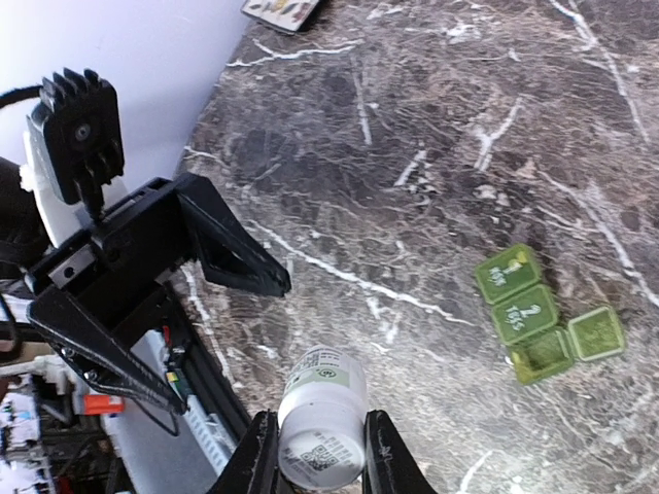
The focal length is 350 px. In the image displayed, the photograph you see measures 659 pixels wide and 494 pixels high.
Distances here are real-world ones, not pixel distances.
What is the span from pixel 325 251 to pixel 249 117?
9.48 inches

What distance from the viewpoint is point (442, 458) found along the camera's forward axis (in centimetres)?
23.0

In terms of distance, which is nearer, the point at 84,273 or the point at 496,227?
the point at 84,273

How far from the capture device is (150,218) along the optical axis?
0.166 metres

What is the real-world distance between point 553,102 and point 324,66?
0.258 metres

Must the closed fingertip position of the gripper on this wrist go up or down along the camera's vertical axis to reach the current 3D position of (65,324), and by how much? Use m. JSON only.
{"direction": "up", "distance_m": 0.021}

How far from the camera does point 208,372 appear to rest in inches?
17.11

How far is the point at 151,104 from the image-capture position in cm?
52.7

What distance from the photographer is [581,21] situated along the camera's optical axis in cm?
19.2

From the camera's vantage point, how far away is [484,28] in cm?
25.1

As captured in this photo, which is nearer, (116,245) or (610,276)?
(116,245)

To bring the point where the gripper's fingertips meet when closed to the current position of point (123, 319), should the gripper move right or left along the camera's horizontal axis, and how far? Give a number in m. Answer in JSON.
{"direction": "left", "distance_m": 0.106}

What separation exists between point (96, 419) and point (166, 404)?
12.690 ft

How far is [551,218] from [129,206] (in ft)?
0.867

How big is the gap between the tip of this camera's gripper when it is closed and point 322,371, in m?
0.020

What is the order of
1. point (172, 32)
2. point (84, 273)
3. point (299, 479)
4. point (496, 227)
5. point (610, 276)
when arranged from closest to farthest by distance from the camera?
point (299, 479) < point (84, 273) < point (610, 276) < point (496, 227) < point (172, 32)

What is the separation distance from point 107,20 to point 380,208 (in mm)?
520

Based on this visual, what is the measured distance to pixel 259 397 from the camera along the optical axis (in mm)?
366

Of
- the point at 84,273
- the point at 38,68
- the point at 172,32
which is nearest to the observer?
the point at 84,273

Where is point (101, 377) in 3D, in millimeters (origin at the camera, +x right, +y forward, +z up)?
(-108, 144, -64)

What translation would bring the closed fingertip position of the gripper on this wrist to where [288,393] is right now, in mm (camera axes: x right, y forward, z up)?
(-10, 9, 7)

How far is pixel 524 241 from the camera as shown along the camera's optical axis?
0.720 ft

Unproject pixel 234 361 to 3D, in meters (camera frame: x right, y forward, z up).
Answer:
(-0.103, 0.404, -0.138)

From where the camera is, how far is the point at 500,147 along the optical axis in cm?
23.7

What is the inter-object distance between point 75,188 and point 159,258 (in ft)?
0.226

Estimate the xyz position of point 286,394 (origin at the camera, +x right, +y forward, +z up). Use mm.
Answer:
(-10, 105, -46)

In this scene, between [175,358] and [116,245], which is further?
[175,358]
